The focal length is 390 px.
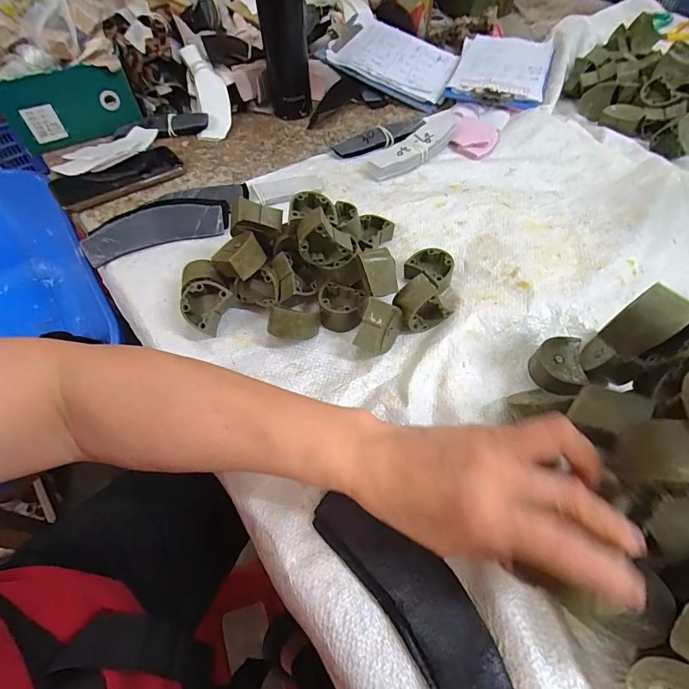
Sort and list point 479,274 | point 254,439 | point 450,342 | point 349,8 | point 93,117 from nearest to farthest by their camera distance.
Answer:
point 254,439, point 450,342, point 479,274, point 93,117, point 349,8

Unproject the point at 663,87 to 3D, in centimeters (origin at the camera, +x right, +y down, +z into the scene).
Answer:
(45.9, -37.0, 55.6)

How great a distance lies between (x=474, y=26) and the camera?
785mm

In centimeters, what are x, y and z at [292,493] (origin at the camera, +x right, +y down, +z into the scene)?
(-3.9, 11.0, 28.5)

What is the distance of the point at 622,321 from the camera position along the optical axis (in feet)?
0.87

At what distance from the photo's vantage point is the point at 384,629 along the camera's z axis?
0.24 meters

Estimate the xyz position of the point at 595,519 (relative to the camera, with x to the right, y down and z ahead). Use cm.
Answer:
(11.7, 8.2, 18.1)

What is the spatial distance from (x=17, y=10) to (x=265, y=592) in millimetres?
990

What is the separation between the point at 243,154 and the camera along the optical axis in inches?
22.11

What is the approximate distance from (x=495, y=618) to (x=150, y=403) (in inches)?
9.42

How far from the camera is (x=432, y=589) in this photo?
240 millimetres

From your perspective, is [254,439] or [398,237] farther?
[398,237]

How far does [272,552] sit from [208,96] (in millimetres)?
645

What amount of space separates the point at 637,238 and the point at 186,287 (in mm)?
465

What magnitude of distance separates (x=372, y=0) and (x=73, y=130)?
59.4 centimetres

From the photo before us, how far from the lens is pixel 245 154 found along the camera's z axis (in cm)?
56.2

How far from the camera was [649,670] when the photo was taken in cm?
20.0

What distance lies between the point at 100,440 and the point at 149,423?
1.23 inches

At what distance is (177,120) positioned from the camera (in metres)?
0.59

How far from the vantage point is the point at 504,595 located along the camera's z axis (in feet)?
0.78

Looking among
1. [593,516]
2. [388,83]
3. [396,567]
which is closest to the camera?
[593,516]

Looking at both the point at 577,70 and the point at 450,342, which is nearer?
the point at 450,342

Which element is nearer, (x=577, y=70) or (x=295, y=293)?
(x=295, y=293)
